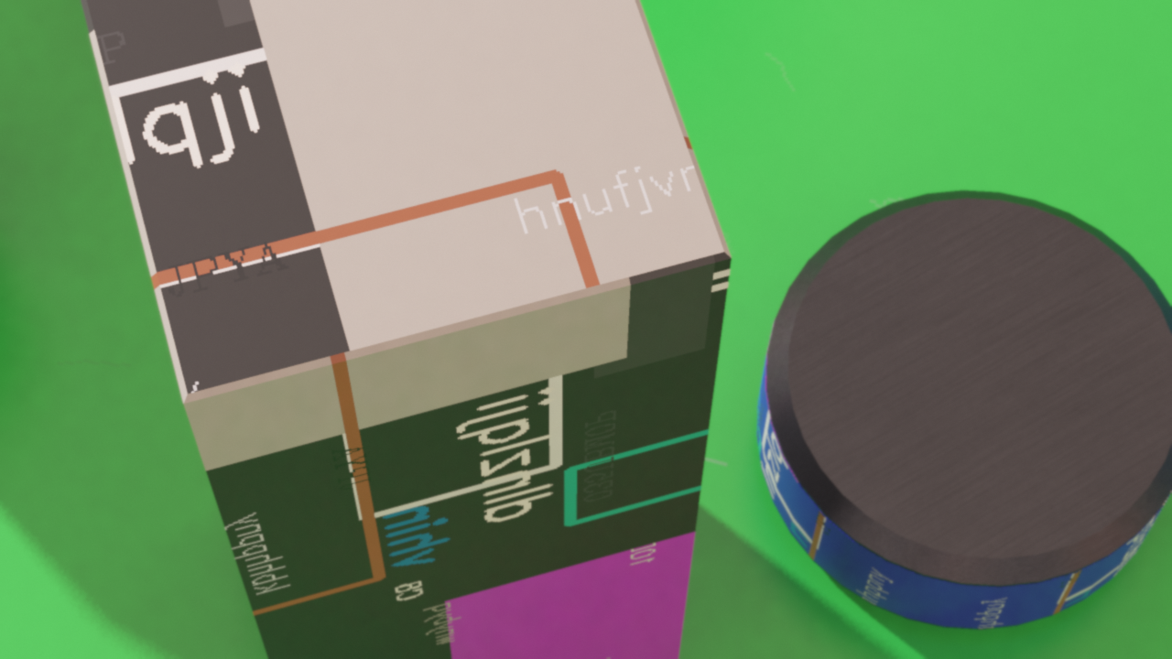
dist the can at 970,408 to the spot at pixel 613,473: 13.6 cm
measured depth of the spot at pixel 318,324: 33.8 cm
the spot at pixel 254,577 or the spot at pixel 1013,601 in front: The spot at pixel 254,577
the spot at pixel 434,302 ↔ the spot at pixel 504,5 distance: 4.5 cm
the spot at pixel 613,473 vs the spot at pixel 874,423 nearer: The spot at pixel 613,473
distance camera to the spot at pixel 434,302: 33.9 cm
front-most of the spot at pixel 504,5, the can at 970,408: The spot at pixel 504,5
